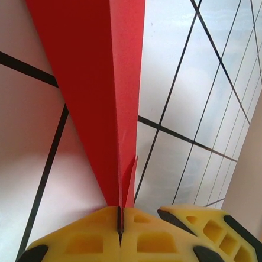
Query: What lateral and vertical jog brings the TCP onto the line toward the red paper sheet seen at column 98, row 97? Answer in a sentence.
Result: The horizontal and vertical correction to target the red paper sheet seen at column 98, row 97 is 10 millimetres left and 40 millimetres up.
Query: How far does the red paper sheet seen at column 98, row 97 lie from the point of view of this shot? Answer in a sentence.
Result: The depth of the red paper sheet seen at column 98, row 97 is 105 millimetres.
